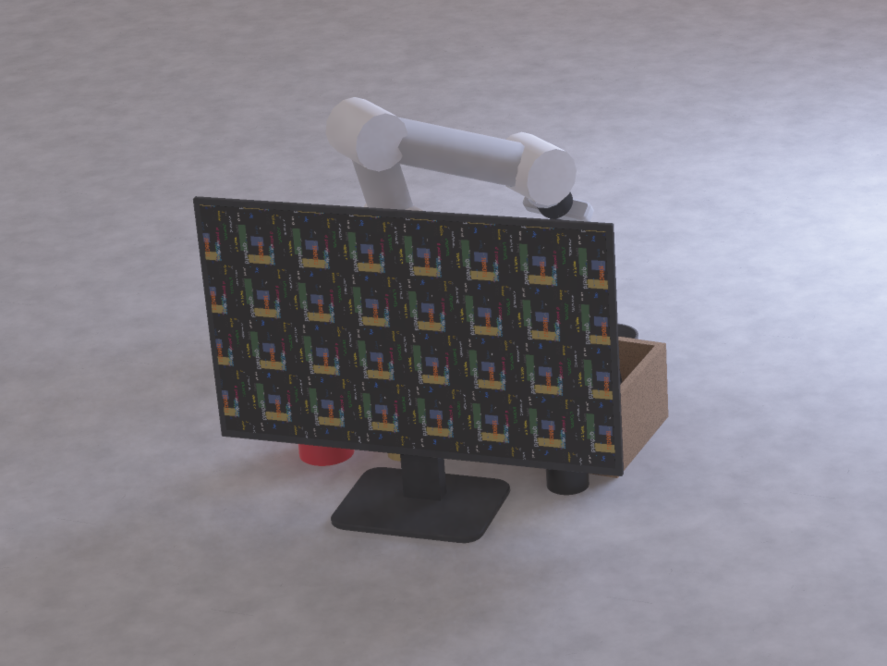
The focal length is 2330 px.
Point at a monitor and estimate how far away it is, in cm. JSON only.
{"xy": [415, 348], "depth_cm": 312.6}
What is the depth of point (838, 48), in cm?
491.5
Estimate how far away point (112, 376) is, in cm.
369.0
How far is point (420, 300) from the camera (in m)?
3.09
